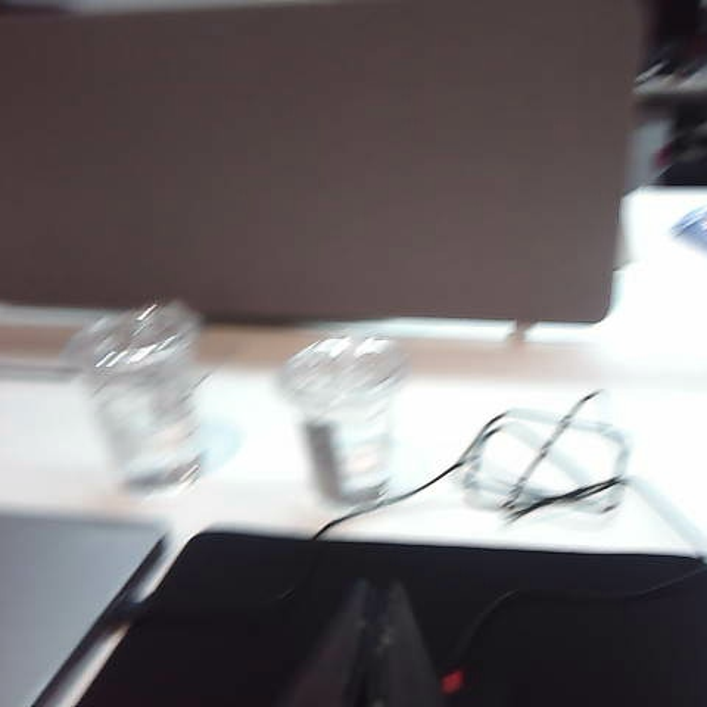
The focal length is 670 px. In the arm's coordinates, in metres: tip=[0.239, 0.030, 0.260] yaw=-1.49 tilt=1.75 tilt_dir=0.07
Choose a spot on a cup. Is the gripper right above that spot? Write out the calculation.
Cup: at (342, 382)
Going straight down, the gripper lands: below the picture
Gap right in the picture ≈ -0.071 m
Gap up in the picture ≈ 0.350 m
Picture right, in the arm's axes = (cos(yaw), sin(yaw)) = (cos(-1.49), sin(-1.49)) = (0.081, -0.997)
Picture up, in the arm's axes = (-sin(yaw), cos(yaw)) = (0.997, 0.081)
Move = gap right * picture right + gap up * picture up = -0.071 * (0.081, -0.997) + 0.350 * (0.997, 0.081) = (0.343, 0.099) m
New position = tip + move = (0.239, 0.030) + (0.343, 0.099) = (0.582, 0.129) m
Distance to move = sqrt(0.343^2 + 0.099^2) = 0.357 m
Lined up (within 0.02 m)? 0.357 >= 0.02, so no
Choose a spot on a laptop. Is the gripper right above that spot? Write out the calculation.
Laptop: at (44, 578)
Going straight down, the gripper lands: below the picture
Gap right in the picture ≈ -0.253 m
Gap up in the picture ≈ 0.263 m
Picture right, in the arm's axes = (cos(yaw), sin(yaw)) = (cos(-1.49), sin(-1.49)) = (0.081, -0.997)
Picture up, in the arm's axes = (-sin(yaw), cos(yaw)) = (0.997, 0.081)
Move = gap right * picture right + gap up * picture up = -0.253 * (0.081, -0.997) + 0.263 * (0.997, 0.081) = (0.242, 0.274) m
New position = tip + move = (0.239, 0.030) + (0.242, 0.274) = (0.481, 0.304) m
Distance to move = sqrt(0.242^2 + 0.274^2) = 0.366 m
Lined up (within 0.02 m)? 0.366 >= 0.02, so no
